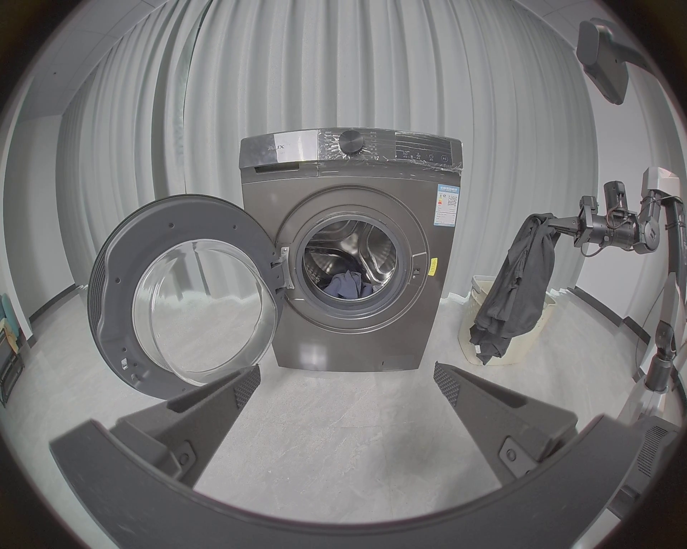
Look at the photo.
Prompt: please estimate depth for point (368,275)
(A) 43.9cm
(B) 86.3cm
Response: B

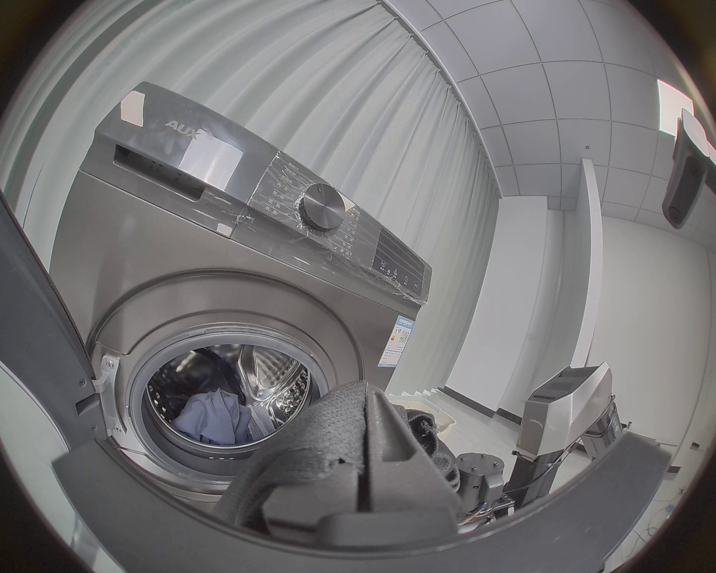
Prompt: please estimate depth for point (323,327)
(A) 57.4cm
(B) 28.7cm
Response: B

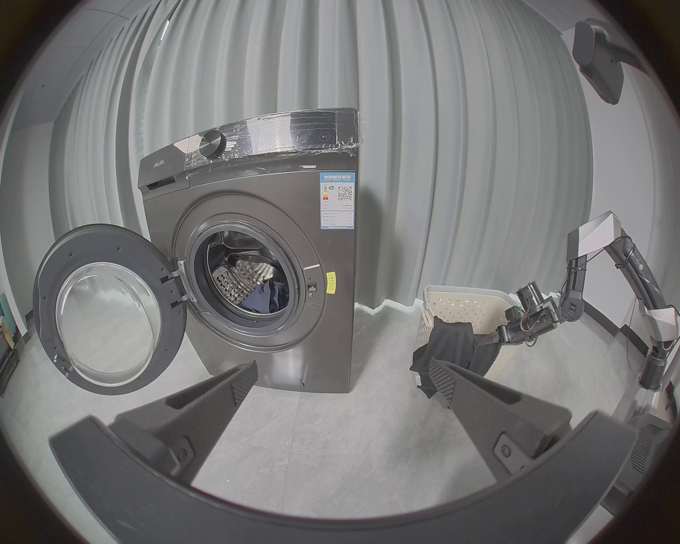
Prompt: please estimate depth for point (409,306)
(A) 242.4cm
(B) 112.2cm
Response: B

